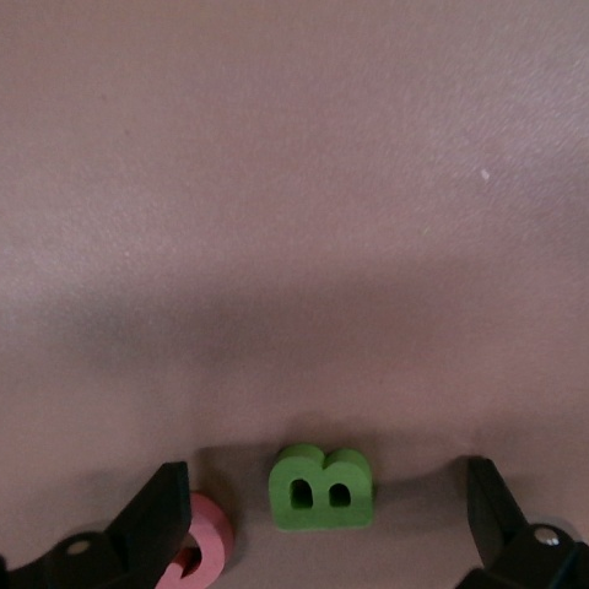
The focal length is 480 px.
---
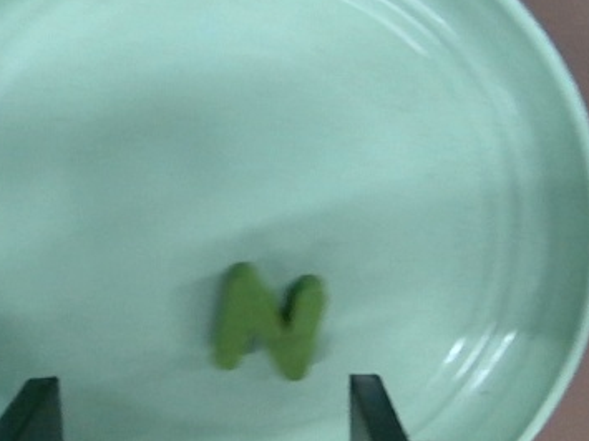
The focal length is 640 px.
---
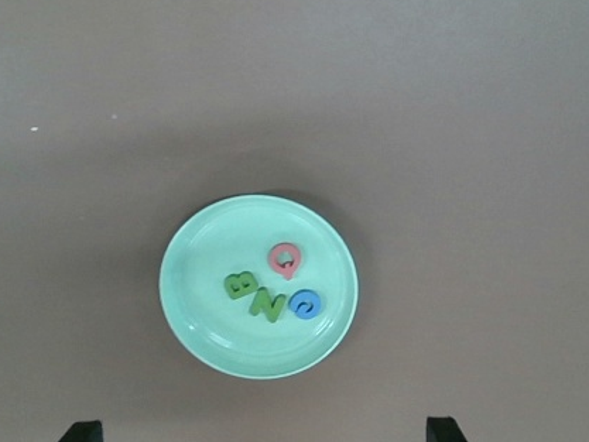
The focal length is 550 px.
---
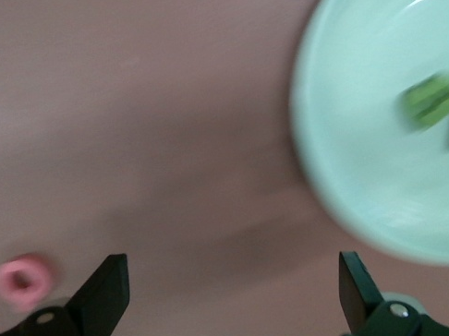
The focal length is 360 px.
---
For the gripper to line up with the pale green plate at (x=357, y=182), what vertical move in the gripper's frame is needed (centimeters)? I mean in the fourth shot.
2.2 up
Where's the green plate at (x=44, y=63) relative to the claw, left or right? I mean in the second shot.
left
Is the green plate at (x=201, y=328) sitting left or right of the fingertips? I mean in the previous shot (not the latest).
left
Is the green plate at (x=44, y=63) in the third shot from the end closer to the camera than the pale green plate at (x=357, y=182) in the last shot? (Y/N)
Y.
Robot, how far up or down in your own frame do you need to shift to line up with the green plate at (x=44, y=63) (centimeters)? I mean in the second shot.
8.5 up
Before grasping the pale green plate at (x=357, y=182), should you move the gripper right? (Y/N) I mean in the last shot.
Y.
